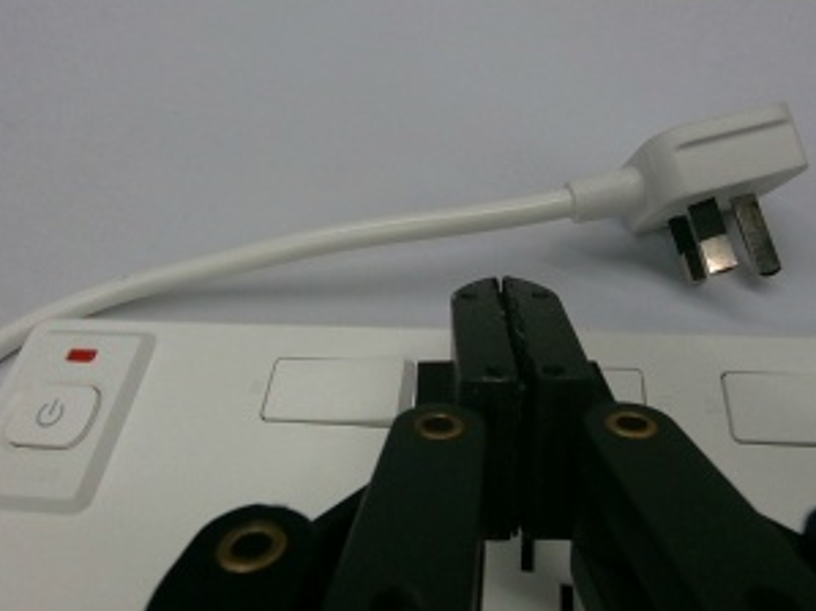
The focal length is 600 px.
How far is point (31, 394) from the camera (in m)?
0.12
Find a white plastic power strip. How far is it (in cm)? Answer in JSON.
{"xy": [159, 424], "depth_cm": 11.7}
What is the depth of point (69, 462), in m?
0.11
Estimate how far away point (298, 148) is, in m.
0.20
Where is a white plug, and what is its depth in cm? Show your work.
Position in the image: (697, 175)
Edge pixels: (676, 130), (709, 271)
Span in pixels = √((709 − 676)² + (271 − 130)²) = 145 px
Actual span ≈ 3.4 cm
Distance from the camera = focal length × actual span ÷ span in pixels = 600 × 3.4 ÷ 145 = 14.1 cm
